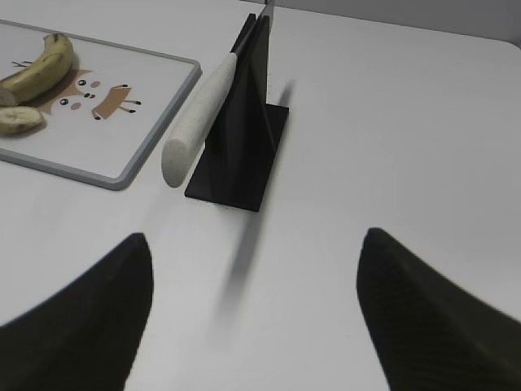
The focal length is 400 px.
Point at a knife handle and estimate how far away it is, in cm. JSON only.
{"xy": [189, 133], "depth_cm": 26.1}
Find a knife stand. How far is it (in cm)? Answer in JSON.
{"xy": [230, 177], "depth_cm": 38.3}
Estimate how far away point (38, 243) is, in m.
0.378
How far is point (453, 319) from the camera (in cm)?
7.4
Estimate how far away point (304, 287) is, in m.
0.355
